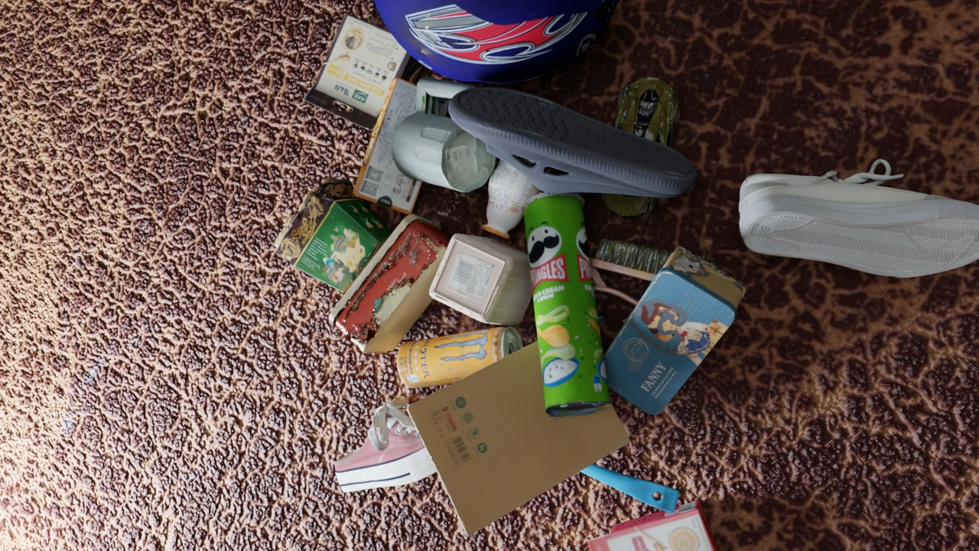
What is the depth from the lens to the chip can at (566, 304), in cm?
75.8
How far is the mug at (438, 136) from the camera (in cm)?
82.0
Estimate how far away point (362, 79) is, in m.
0.878
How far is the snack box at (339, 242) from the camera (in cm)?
88.1
